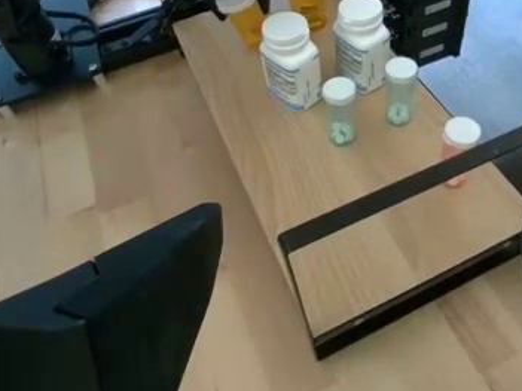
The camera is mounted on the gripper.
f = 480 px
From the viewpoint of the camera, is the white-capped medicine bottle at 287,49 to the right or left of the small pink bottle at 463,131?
left
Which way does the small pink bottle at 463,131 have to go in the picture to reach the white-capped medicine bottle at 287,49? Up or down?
up
